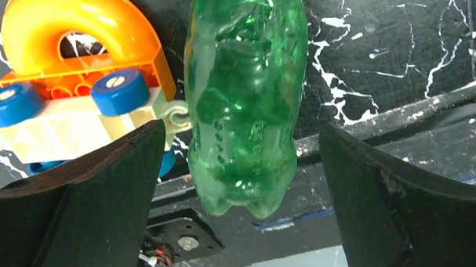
Q1. Were this image turned on its side counterclockwise, would the bottle seen at (248,38) be shown below or above the wheeled orange-arch toy?
A1. Above.

Q2. Cutting away the image from the top down, is the wheeled orange-arch toy gone before the bottle seen at (248,38)?
A2. No.

Q3. If the image were displayed upside down on a monitor, which of the bottle seen at (248,38) or the wheeled orange-arch toy would a viewer see further down the screen?
A3. The bottle.

Q4. Splitting the picture with one vertical line so the bottle seen at (248,38) and the wheeled orange-arch toy land on different sides, which side gets the wheeled orange-arch toy: left or right?
A4. Left.

